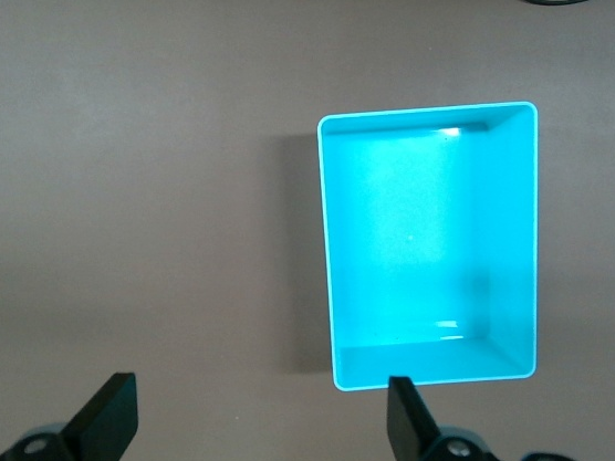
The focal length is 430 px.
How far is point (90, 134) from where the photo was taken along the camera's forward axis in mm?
559

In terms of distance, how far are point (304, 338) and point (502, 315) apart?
264 millimetres

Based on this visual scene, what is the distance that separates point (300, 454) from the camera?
62.9 centimetres

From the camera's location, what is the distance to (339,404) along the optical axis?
620 mm

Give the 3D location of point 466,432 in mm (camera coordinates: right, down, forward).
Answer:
(232, 296, 629)

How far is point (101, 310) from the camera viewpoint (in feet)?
1.941

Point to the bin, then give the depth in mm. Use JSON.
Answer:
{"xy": [427, 111], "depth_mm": 473}

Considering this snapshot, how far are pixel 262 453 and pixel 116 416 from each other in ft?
1.855

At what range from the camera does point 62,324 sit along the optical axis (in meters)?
0.593

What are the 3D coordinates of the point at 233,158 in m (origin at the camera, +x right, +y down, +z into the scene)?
(-0.099, -0.096, 0.569)

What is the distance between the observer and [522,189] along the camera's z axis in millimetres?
491

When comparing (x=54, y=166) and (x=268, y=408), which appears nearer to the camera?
(x=54, y=166)

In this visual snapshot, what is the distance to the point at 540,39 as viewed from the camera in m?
0.560

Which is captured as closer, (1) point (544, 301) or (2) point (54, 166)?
(2) point (54, 166)

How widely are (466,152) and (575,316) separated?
285 mm

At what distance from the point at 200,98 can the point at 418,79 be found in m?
0.287

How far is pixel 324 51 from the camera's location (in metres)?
0.554
